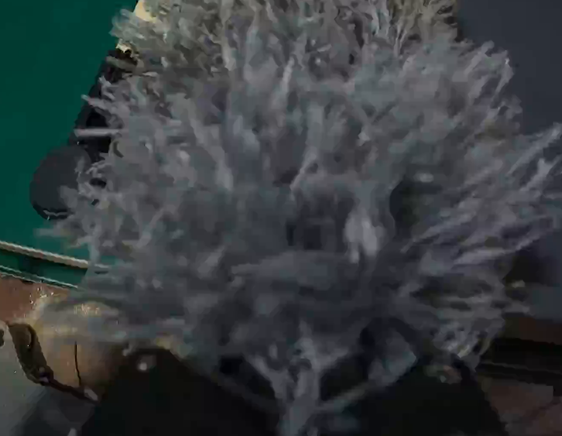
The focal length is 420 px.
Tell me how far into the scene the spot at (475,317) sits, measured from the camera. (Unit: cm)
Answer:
It's 8.1cm away.
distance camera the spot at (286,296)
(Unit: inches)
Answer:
Somewhere near 2.9in.
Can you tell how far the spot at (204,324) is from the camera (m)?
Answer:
Somewhere near 0.076m.
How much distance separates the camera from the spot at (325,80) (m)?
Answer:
0.083m.
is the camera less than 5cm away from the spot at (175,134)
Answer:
no
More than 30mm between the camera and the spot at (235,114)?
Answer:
yes
